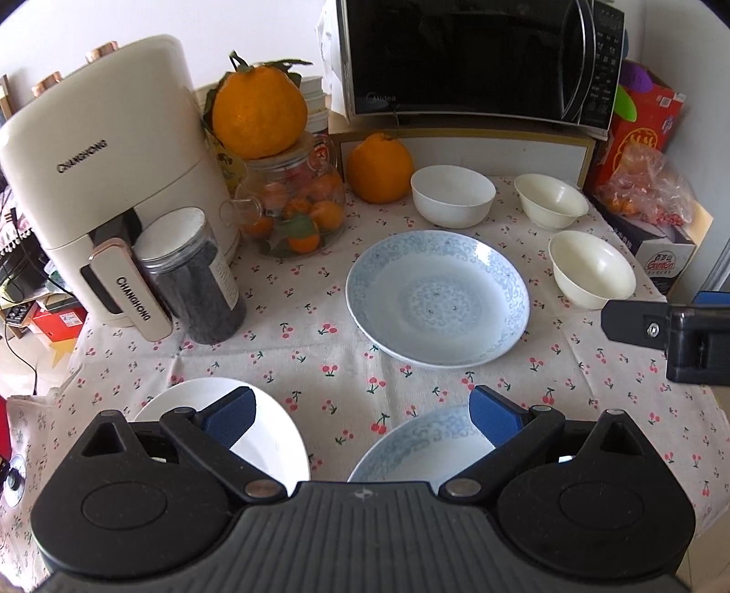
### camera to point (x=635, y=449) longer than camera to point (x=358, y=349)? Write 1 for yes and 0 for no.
0

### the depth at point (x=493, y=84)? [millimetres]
377 millimeters

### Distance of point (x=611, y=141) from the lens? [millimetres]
535 millimeters

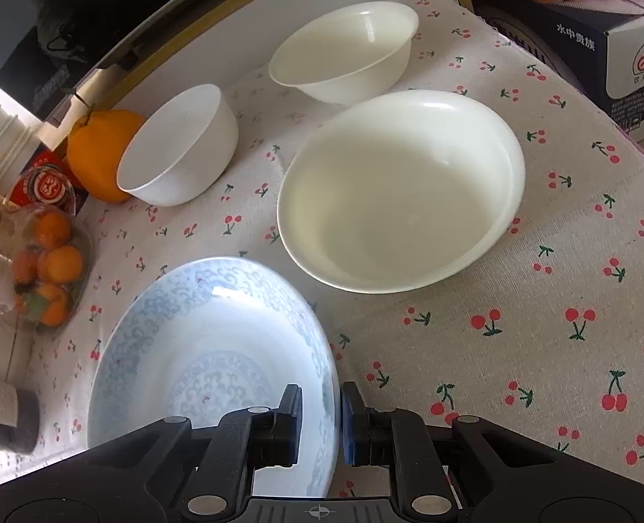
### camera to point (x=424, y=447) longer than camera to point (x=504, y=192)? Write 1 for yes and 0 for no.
0

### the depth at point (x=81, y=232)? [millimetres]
338 millimeters

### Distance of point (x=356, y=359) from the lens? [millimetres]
177 millimeters

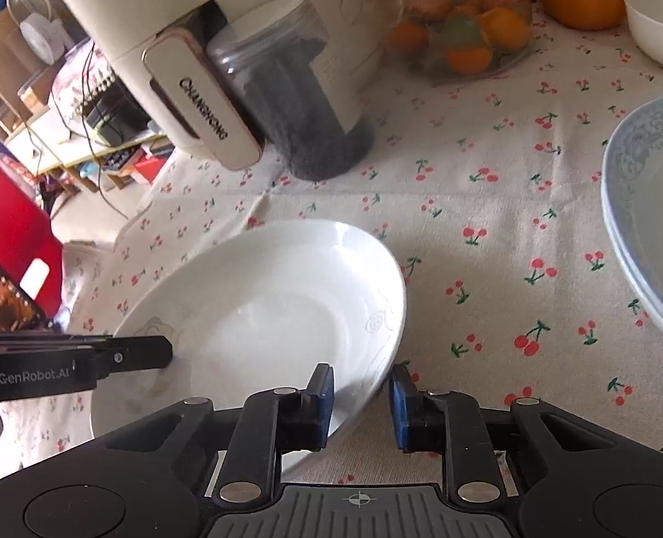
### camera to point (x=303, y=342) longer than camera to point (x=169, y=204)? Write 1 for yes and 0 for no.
0

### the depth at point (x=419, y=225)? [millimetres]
227 millimeters

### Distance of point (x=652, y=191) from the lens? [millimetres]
161 millimeters

